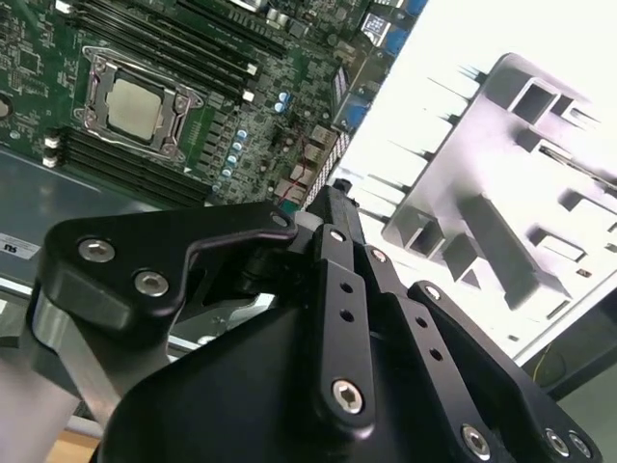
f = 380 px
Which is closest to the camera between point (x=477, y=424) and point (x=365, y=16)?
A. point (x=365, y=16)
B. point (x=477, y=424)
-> B
